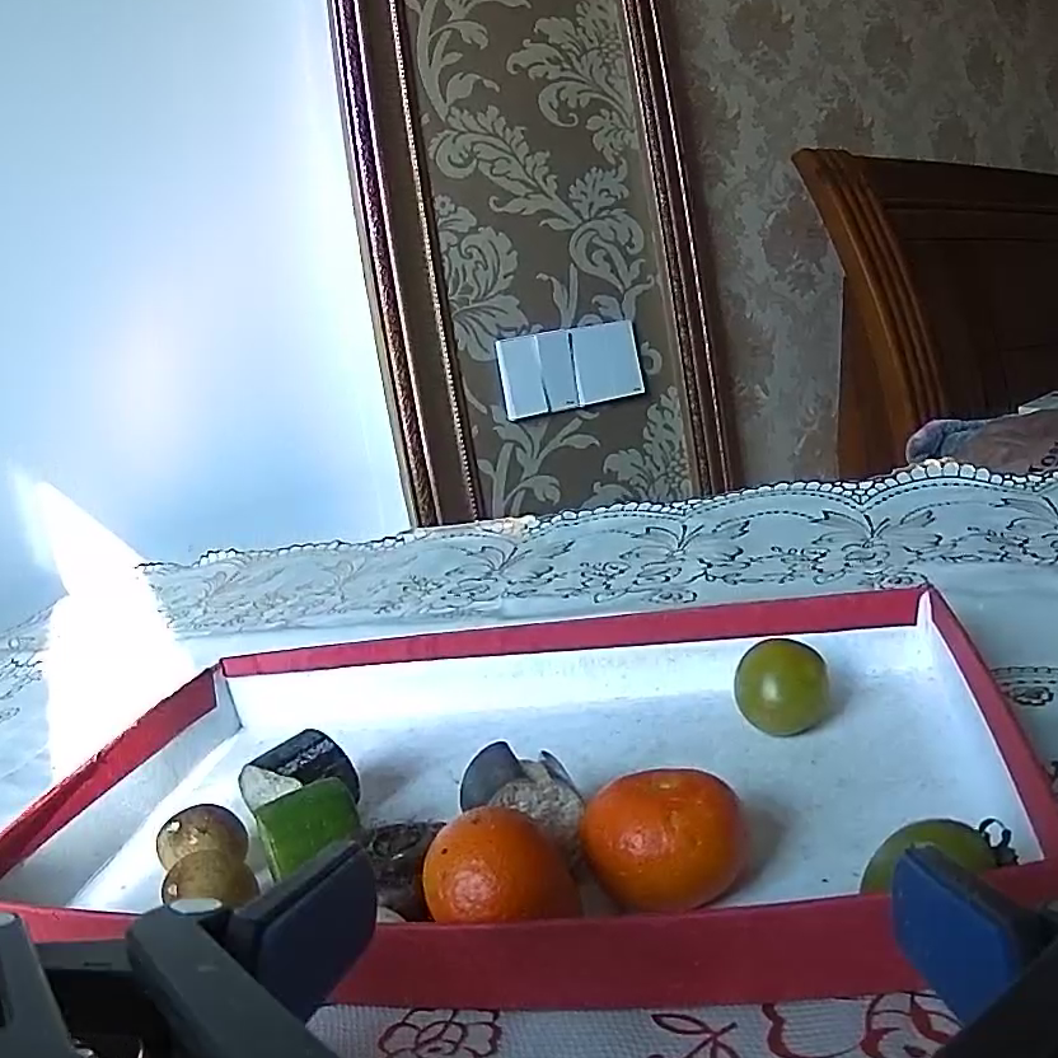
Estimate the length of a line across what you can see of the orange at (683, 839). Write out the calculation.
Real size ≈ 4.4 cm
Opposite edges: (578, 846), (749, 836)
Size in pixels = √((749 − 578)² + (846 − 836)²) = 171 px
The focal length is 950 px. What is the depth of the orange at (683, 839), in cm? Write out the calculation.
Distance = focal length × real size ÷ size in pixels = 950 × 4.4 ÷ 171 = 24.4 cm
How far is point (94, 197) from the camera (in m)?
0.782
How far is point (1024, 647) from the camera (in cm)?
37.0
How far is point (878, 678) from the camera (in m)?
0.357
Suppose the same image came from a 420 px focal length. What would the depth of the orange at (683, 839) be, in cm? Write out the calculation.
Distance = focal length × real size ÷ size in pixels = 420 × 4.4 ÷ 171 = 10.8 cm
